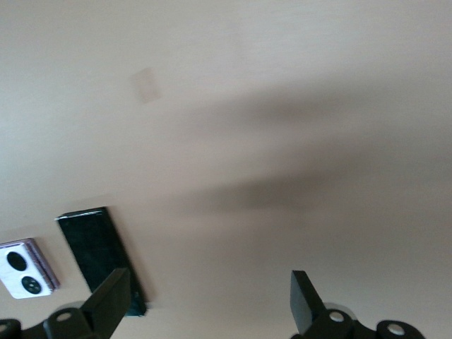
Is the long black slab phone at (95, 254)'s pixel column index in the image higher than the lilac-white flip phone at (25, 268)'s?
yes
To start with the rightmost of the two items in the image, which should the arm pick up, the long black slab phone at (95, 254) or the lilac-white flip phone at (25, 268)?
the long black slab phone
